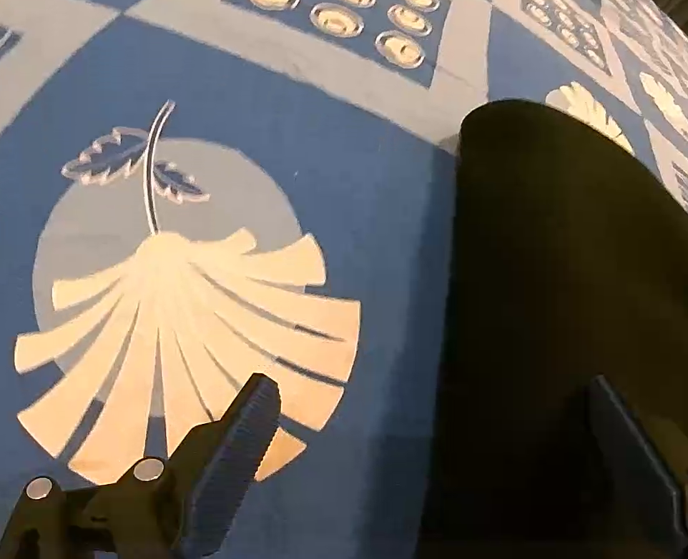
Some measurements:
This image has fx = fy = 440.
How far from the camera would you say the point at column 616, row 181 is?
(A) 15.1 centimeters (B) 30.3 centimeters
(A) 15.1 centimeters
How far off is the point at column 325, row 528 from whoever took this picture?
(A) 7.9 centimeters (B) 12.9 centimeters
(B) 12.9 centimeters
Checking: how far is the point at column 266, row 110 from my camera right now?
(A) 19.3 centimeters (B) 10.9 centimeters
(A) 19.3 centimeters
